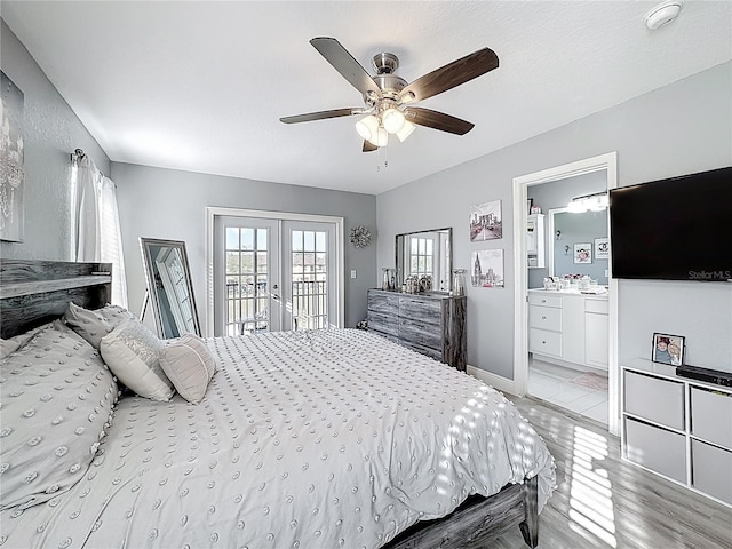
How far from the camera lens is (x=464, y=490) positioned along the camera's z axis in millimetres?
1306

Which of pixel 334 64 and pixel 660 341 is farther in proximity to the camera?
pixel 660 341

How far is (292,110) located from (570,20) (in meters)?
1.83

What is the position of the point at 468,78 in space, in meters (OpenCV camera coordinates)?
(0.50, -0.96, 1.56)

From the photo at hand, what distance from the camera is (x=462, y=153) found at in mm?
3541

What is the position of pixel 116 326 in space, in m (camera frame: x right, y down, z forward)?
(-1.30, 0.27, 1.66)

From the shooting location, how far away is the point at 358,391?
1.55m

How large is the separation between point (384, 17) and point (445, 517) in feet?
7.55

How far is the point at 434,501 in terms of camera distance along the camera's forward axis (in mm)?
1220

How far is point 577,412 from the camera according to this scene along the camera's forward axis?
2980 millimetres

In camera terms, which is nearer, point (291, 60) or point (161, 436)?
point (161, 436)

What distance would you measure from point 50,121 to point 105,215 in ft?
3.66

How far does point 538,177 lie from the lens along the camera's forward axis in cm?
306

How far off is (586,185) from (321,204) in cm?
385

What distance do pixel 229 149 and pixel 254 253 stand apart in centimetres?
158

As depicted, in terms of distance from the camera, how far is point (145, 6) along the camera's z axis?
1520 mm

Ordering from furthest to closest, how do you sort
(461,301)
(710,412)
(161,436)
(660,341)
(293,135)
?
(461,301)
(293,135)
(660,341)
(710,412)
(161,436)

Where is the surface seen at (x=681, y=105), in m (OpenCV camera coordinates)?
(2.12, -1.14, 2.15)

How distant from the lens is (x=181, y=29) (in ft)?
5.46

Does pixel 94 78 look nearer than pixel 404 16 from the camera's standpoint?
No

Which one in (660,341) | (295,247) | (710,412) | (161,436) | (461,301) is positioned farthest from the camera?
(295,247)

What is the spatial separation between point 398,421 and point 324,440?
31 cm

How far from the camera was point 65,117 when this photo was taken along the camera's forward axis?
7.71ft
